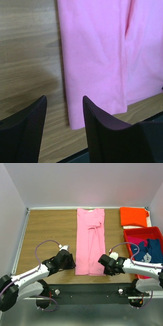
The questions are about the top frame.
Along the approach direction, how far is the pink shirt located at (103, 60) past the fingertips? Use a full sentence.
For the fingertips to be even with the pink shirt located at (103, 60), the arm must advance 7.0cm.

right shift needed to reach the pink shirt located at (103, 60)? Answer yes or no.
Yes.

